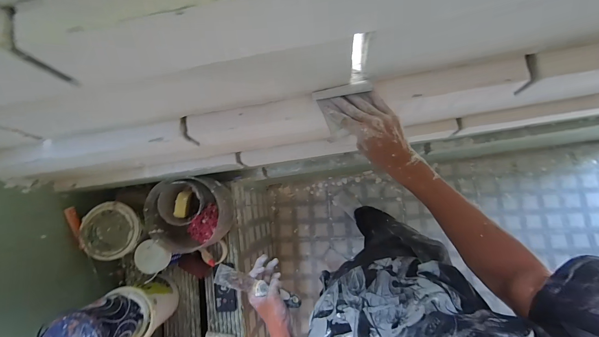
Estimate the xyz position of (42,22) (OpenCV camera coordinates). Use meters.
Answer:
(-0.223, -0.126, 0.233)

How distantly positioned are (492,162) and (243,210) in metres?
1.31

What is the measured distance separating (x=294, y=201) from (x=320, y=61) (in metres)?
1.23

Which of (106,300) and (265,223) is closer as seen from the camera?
(106,300)

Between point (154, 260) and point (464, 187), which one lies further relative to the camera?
point (464, 187)

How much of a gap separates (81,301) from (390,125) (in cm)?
106.4

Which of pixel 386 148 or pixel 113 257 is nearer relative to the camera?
pixel 386 148

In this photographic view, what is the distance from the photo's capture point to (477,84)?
1.497 feet

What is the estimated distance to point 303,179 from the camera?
156.3cm

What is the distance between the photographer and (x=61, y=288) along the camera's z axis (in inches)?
31.96

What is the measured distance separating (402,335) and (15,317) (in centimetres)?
96.6

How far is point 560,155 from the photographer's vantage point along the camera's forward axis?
1404 mm

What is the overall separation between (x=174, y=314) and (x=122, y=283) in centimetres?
22.6

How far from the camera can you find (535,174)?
142.2cm

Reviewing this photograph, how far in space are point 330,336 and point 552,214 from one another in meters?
1.60

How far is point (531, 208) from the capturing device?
4.606 feet

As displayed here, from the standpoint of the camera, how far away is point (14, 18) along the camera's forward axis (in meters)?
0.24

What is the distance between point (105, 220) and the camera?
2.837 feet

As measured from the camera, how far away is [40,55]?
0.804 feet

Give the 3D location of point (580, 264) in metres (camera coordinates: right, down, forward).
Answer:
(0.281, 0.096, 0.268)

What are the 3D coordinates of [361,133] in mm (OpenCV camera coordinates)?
(96, -54, 418)

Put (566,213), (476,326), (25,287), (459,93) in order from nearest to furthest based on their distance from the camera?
(476,326) → (459,93) → (25,287) → (566,213)

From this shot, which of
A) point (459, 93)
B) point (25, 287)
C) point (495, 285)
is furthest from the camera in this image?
point (25, 287)
